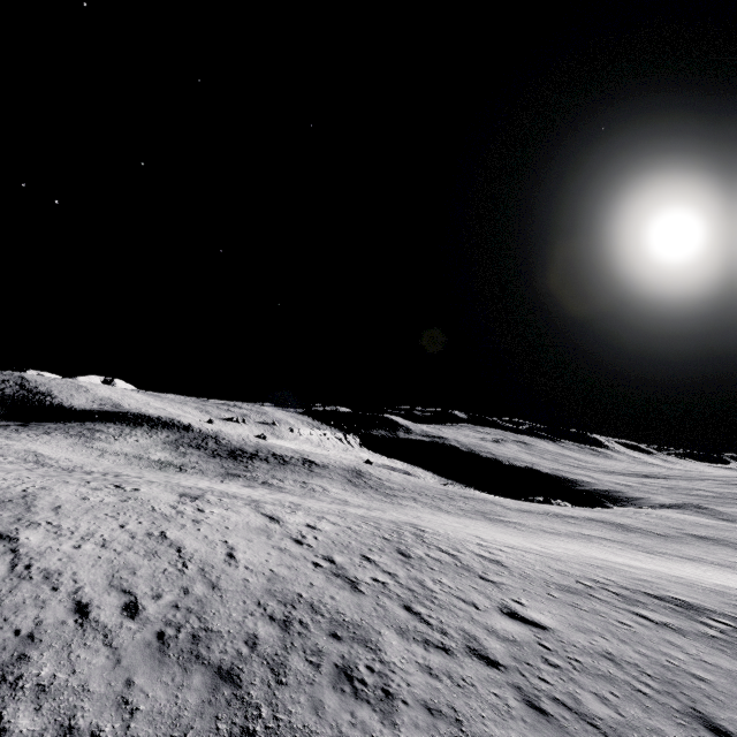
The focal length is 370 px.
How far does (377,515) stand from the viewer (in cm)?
2856

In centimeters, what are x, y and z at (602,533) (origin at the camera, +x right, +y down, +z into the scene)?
(2711, 1911, 4262)

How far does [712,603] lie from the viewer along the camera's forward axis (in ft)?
53.0

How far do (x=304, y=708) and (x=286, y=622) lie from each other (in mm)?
2661

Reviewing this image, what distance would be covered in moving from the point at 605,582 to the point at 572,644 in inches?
330

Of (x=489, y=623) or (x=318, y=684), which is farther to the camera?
(x=489, y=623)

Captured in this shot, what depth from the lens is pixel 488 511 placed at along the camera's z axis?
156 ft

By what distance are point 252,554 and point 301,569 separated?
1933 millimetres

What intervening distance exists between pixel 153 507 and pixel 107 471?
26.7 m

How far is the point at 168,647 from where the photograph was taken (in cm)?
790

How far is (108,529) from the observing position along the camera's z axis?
43.7 feet

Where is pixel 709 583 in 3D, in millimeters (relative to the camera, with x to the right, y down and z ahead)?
(20037, 12603, 21625)

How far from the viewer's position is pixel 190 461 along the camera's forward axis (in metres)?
56.5

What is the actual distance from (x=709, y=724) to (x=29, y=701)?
44.7 ft

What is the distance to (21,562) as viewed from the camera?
10.1 metres

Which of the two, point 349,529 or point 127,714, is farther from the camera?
point 349,529

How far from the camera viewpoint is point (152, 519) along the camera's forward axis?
49.4ft

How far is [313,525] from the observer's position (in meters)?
18.3

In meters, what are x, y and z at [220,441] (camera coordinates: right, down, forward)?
(-29.89, 14.77, 74.44)

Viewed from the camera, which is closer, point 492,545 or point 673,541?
point 492,545

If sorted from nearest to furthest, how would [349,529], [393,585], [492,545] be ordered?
[393,585] < [349,529] < [492,545]

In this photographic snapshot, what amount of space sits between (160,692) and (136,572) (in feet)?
15.3

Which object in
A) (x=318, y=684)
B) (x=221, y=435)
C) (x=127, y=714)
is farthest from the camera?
(x=221, y=435)
